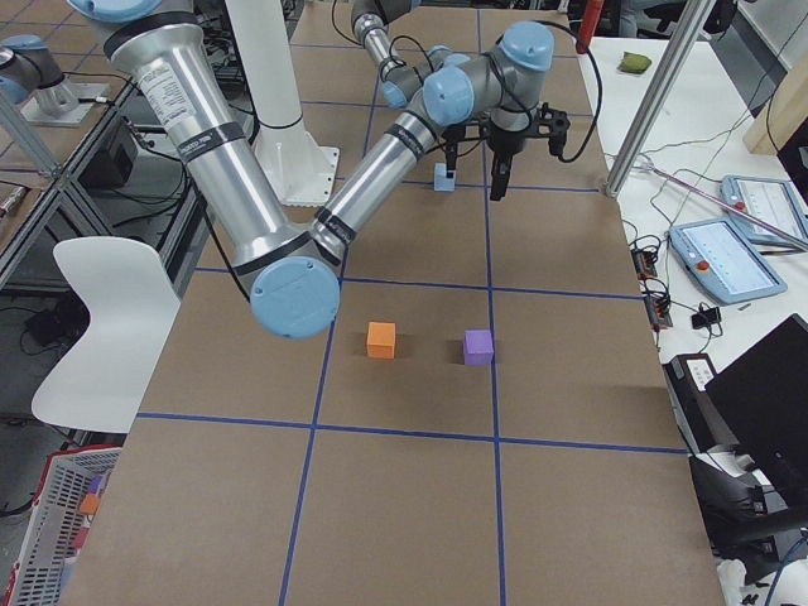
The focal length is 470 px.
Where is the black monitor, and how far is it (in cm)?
(761, 397), 86.9 cm
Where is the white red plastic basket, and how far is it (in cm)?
(72, 484), 166.2 cm
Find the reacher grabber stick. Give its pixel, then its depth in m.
(644, 162), 1.680 m
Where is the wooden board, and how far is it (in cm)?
(783, 114), 159.7 cm
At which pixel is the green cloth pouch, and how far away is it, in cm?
(631, 62), 201.8 cm
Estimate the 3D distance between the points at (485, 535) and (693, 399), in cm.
61.1
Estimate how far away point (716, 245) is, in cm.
142.3
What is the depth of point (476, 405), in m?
1.046
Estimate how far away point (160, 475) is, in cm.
95.8
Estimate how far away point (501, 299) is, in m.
1.215
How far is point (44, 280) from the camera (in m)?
2.120
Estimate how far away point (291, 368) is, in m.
1.098
